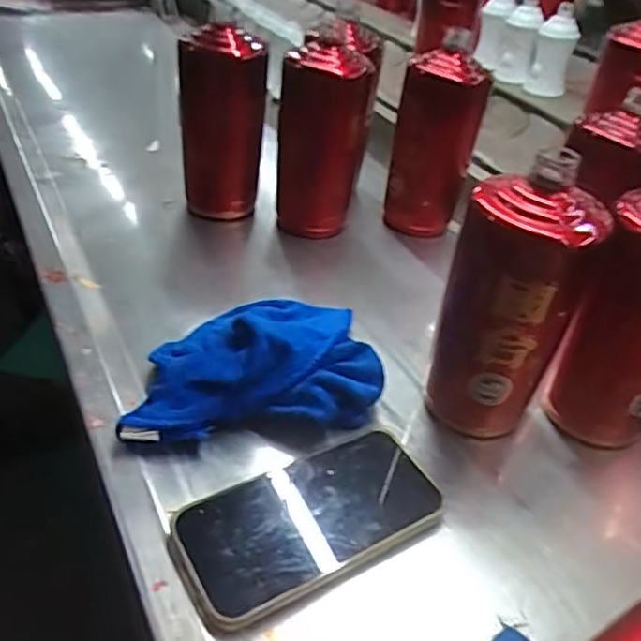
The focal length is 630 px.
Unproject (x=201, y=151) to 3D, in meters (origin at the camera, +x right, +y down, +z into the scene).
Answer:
(-0.146, -0.207, 0.772)

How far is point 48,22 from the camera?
81.6 cm

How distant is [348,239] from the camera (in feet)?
2.088

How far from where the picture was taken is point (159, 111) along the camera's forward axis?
96.5 centimetres

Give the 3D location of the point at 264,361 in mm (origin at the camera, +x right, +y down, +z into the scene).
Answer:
(-37, 27, 421)

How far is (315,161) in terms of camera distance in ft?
1.925

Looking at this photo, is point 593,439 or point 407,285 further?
point 407,285

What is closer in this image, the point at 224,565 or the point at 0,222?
the point at 224,565

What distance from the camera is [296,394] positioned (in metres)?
0.422

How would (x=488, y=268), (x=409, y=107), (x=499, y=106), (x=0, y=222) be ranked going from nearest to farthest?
(x=488, y=268) → (x=409, y=107) → (x=499, y=106) → (x=0, y=222)

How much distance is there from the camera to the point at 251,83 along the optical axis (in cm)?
59.5

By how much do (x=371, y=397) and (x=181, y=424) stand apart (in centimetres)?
13.0

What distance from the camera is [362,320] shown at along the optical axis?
0.545m

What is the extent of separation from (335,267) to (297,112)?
0.143 metres

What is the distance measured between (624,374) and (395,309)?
20.3 cm

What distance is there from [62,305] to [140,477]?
0.618 ft

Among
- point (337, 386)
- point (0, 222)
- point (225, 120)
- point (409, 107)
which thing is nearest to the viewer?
point (337, 386)

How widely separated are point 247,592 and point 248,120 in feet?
1.694

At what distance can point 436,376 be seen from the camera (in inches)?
17.27

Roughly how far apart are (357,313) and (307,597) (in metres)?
0.259

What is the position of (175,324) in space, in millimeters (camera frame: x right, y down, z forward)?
(-123, 4, 535)

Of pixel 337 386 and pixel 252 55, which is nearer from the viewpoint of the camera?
pixel 337 386

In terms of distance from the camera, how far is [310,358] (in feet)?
1.406
